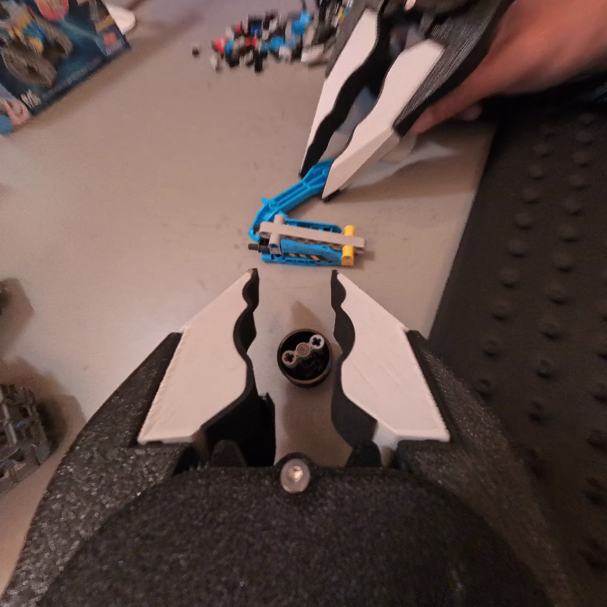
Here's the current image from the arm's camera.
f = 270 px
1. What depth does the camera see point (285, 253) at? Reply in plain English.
The camera depth at point (285, 253) is 0.182 m.
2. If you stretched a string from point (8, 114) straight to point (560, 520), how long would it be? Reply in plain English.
The actual distance between point (8, 114) and point (560, 520) is close to 0.530 m.
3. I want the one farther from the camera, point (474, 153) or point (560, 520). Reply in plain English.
Between point (474, 153) and point (560, 520), the more distant from the lens is point (474, 153).
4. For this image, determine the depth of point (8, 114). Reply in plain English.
The z-distance from the camera to point (8, 114) is 0.277 m.
